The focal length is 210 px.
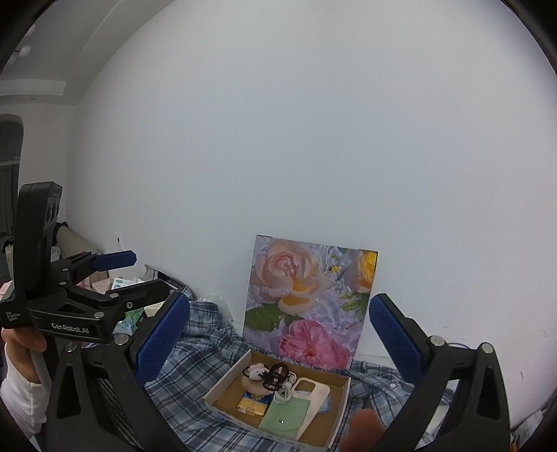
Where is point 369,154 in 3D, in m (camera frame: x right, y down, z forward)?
(0.205, -0.173, 0.425)

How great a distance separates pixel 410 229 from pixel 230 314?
0.562m

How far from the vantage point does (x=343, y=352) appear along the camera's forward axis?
0.416m

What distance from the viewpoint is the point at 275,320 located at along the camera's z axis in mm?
497

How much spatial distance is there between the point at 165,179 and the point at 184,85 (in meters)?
0.386

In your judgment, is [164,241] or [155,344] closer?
[155,344]

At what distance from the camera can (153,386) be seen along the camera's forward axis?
1.014 feet

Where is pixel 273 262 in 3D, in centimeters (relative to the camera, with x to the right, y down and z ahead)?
(-1.0, 7.5, 51.8)

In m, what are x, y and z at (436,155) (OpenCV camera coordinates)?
(0.355, -0.171, 0.360)

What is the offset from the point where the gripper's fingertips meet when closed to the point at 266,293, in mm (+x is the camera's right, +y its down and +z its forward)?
(-30, 117, 388)

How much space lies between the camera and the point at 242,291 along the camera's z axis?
0.601m

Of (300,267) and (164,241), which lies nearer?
(300,267)

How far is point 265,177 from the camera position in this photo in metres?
0.533

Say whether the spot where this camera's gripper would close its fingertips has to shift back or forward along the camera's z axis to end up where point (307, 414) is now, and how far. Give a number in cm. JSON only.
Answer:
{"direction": "forward", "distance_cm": 14.5}

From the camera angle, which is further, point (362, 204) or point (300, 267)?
point (300, 267)

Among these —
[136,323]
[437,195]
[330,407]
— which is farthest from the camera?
[136,323]

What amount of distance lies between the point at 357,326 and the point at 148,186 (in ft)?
2.861

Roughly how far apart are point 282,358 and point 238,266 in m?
0.281

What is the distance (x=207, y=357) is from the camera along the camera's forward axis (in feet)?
1.421

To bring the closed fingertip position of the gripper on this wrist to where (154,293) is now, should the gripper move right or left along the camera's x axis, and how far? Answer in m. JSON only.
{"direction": "left", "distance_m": 0.093}

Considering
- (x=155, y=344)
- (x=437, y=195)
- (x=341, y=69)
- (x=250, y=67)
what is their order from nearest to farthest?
(x=155, y=344)
(x=437, y=195)
(x=341, y=69)
(x=250, y=67)

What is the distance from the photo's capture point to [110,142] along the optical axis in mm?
915

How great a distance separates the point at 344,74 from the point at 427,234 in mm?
436

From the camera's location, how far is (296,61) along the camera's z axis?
17.93 inches

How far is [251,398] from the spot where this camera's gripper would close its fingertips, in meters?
0.344

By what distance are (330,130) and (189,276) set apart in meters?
0.625

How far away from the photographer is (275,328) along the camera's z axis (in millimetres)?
495
